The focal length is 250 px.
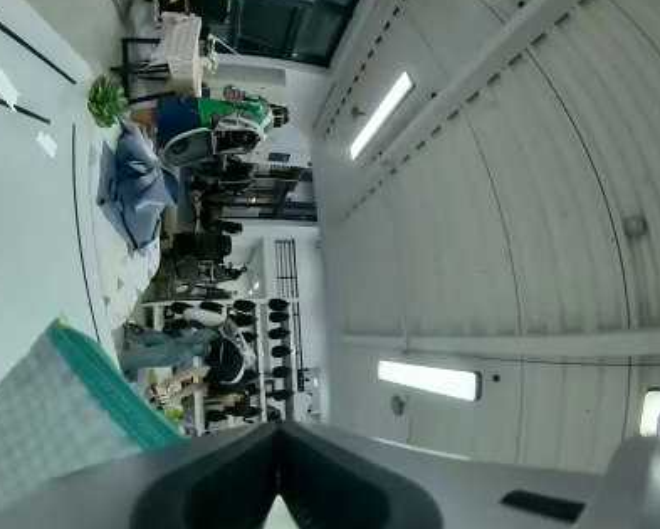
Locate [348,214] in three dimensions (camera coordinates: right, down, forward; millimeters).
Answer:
(286, -760, 3881)

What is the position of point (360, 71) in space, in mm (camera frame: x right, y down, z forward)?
(544, -2807, 3366)

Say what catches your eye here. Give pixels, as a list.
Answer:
- pouch [44, 419]

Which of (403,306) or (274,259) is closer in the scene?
(403,306)

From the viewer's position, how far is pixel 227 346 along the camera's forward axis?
1.861m

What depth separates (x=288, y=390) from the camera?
2.820 m

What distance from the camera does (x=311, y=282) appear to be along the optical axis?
18.132 ft

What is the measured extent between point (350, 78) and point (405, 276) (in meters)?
3.046

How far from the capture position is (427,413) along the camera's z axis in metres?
2.218

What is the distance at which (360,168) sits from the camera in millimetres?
3511

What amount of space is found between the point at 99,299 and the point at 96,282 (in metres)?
0.031

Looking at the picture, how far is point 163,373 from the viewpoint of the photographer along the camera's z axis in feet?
7.021

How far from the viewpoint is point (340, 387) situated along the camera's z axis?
12.569ft

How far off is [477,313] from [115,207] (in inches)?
89.99

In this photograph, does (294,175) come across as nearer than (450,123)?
No

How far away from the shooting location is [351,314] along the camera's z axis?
3.743 meters

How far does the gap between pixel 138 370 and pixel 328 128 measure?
467.4cm

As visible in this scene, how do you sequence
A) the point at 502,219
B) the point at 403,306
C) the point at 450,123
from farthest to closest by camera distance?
the point at 403,306 > the point at 450,123 > the point at 502,219
